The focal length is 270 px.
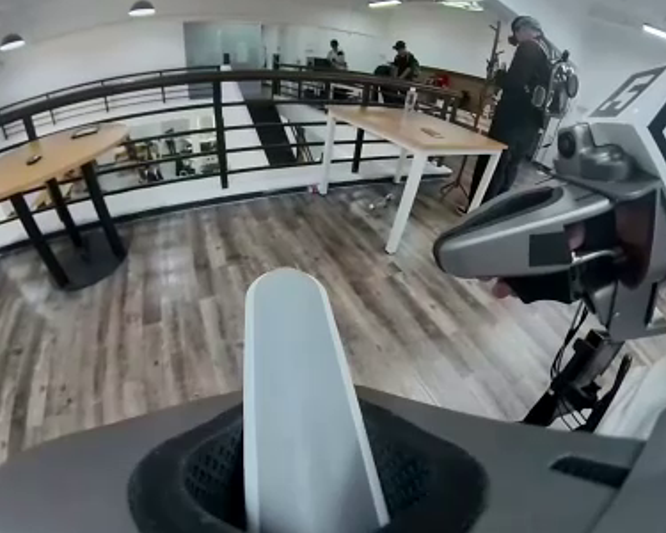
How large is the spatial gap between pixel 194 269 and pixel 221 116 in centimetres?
112.1

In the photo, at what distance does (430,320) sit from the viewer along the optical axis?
1.414m

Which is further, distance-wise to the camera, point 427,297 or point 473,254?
point 427,297

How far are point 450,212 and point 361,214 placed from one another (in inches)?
36.15

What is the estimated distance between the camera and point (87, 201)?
165.3 centimetres

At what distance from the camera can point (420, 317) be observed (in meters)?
1.423

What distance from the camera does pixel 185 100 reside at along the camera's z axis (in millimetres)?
5087

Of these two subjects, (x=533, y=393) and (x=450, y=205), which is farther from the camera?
(x=450, y=205)

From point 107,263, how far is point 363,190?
214.4 centimetres

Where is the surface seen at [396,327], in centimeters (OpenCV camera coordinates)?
(32.6, 31.0, 134.5)

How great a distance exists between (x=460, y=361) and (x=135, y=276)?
5.923 ft

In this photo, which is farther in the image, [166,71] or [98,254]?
[166,71]

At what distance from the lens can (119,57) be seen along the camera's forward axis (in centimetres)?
385.8

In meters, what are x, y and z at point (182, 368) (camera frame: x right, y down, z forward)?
(-0.630, 0.444, 0.995)

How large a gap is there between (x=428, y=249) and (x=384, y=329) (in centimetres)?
84.0

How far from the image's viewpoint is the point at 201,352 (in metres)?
1.069

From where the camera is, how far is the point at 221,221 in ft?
5.933

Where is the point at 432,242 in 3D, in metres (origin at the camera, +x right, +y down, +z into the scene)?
(0.746, -0.175, 1.972)

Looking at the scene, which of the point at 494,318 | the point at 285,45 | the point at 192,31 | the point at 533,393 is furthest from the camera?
the point at 285,45

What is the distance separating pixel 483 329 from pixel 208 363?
141.7cm

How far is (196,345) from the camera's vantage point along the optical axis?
1.089m

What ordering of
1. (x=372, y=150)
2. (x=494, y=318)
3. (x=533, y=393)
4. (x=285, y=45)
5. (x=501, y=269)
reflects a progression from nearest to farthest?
(x=501, y=269) → (x=533, y=393) → (x=494, y=318) → (x=372, y=150) → (x=285, y=45)

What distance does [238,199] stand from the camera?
203.8 cm
